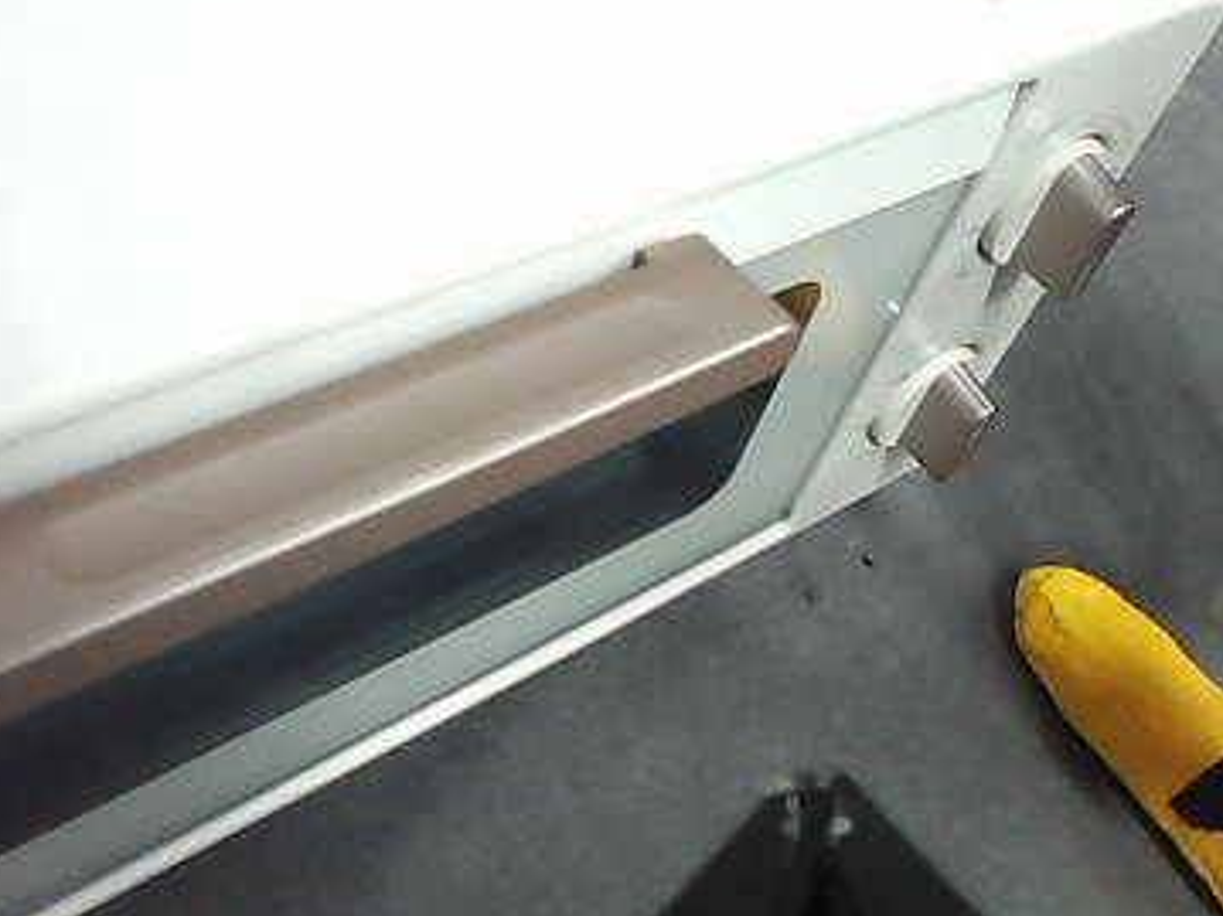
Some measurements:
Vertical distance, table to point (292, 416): 19.5 centimeters
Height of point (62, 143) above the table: 20.7 centimeters
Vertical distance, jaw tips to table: 26.5 centimeters
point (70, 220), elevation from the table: 20.7 centimeters
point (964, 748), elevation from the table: 0.0 centimeters
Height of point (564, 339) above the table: 19.5 centimeters
